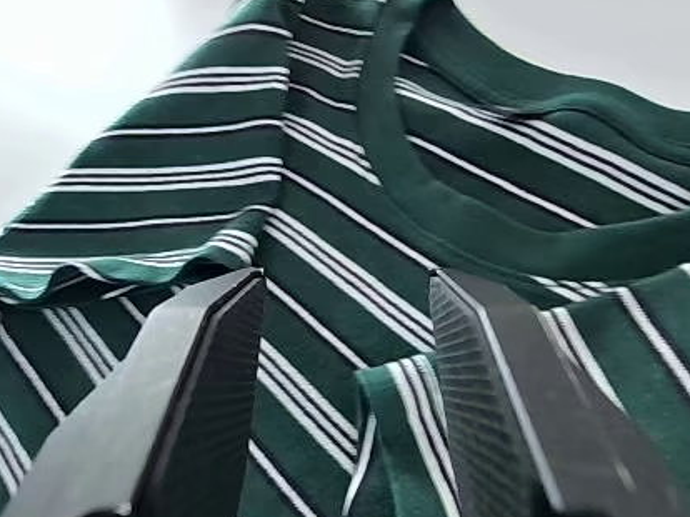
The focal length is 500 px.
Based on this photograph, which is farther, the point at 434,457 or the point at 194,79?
the point at 194,79

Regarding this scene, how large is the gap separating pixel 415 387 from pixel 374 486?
0.086ft

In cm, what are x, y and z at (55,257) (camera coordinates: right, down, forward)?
(-10.9, 0.0, 19.4)

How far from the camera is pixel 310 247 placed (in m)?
0.171

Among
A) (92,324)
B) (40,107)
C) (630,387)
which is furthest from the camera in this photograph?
(40,107)

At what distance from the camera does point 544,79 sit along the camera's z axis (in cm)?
18.1

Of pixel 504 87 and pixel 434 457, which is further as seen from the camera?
pixel 504 87

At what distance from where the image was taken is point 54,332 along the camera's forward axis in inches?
7.10

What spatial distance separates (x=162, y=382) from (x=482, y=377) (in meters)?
0.041

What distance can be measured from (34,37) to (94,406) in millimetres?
322

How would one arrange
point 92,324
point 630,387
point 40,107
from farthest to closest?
point 40,107, point 92,324, point 630,387

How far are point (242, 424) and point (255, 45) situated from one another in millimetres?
177

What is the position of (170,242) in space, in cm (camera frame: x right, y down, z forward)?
(-6.3, -0.6, 18.5)

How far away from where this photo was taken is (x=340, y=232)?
171 mm

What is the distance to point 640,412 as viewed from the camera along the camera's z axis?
0.117 metres

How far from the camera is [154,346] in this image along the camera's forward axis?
0.228ft

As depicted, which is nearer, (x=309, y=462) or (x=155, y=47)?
(x=309, y=462)

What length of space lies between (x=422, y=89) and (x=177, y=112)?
0.098 m

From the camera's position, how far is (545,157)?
16.5 cm

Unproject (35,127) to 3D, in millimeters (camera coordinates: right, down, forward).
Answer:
(-153, -65, 253)

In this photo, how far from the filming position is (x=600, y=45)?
0.189m

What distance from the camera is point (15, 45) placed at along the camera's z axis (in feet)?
0.995

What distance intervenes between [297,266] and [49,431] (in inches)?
3.67
